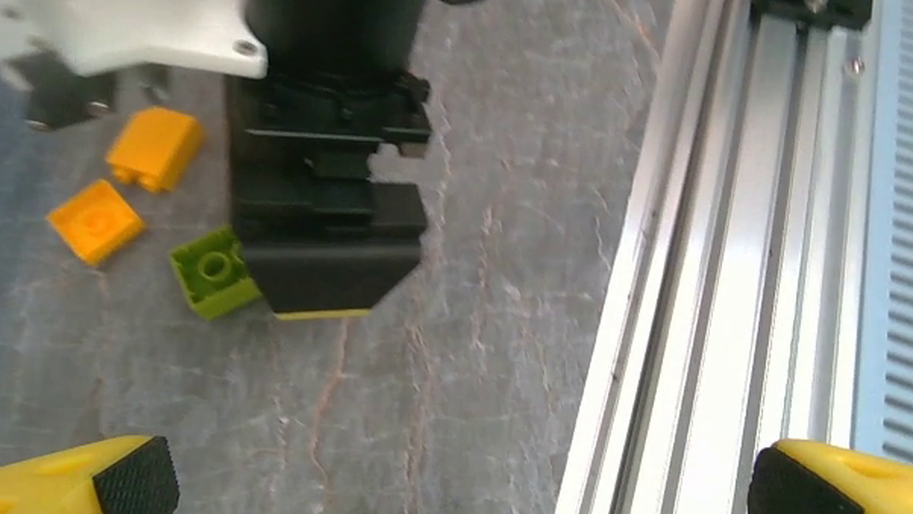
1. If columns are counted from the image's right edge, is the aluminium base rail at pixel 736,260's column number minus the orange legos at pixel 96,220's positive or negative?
Negative
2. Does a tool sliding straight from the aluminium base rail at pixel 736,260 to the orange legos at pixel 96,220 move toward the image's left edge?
Yes
